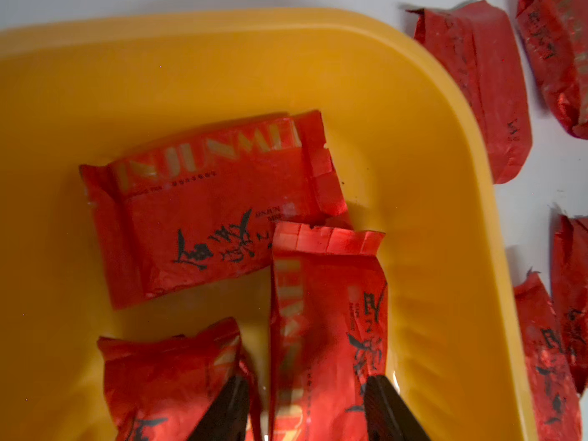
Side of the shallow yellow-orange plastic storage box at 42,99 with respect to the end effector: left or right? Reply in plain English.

With respect to the fingers, the shallow yellow-orange plastic storage box at 42,99 is located on the left.

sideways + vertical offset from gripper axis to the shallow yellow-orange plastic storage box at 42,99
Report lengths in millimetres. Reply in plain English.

The alignment correction needed for the shallow yellow-orange plastic storage box at 42,99 in the gripper's own frame is 74 millimetres to the left and 82 millimetres up.

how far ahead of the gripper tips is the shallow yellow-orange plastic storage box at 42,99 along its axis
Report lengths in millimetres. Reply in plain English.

The gripper's remaining advance to be level with the shallow yellow-orange plastic storage box at 42,99 is 22 millimetres.

